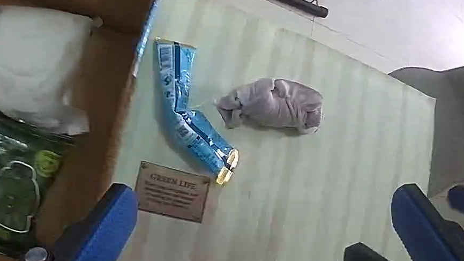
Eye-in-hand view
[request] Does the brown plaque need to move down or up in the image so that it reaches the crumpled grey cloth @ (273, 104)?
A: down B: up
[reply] B
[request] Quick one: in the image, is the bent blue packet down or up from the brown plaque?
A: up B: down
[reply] A
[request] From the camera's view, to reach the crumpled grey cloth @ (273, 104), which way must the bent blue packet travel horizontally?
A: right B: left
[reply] A
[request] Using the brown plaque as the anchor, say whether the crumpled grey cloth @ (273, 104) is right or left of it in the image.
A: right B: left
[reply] A
